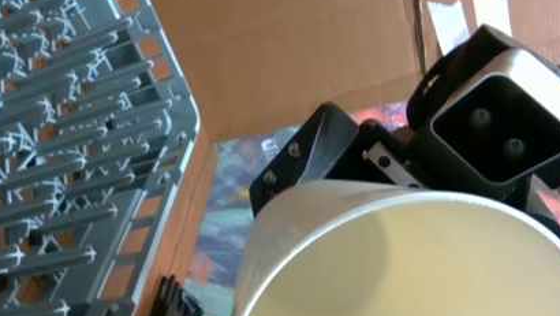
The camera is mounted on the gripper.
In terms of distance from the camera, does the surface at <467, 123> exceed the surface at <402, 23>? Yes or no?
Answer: No
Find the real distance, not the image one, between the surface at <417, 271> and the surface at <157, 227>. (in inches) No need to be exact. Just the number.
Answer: 13
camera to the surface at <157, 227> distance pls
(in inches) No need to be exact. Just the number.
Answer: 17
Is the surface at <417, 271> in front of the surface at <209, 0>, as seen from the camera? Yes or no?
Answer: Yes
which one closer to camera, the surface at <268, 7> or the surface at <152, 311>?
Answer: surface at <152, 311>
